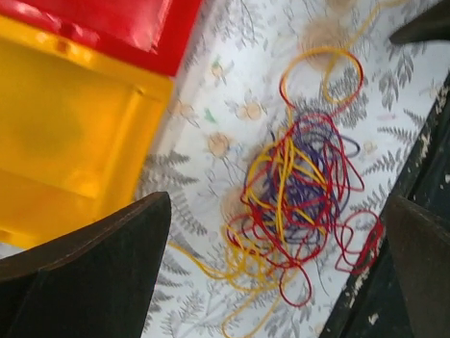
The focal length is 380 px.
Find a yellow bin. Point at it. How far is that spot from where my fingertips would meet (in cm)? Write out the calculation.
Where the fingertips would meet: pixel (277, 203), depth ≈ 14.9 cm
Yellow bin: pixel (71, 115), depth ≈ 27.7 cm
Forward = object depth - fingertip depth = 27.7 - 14.9 = 12.8 cm
Right of the fingertips ≈ -15.4 cm
Down from the fingertips ≈ -4.9 cm
Total distance = √(forward² + right² + down²) = √(12.8² + (-15.4)² + (-4.9)²) = 20.6 cm
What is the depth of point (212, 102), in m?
0.295
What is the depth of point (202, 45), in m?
0.286
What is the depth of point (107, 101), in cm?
27.9
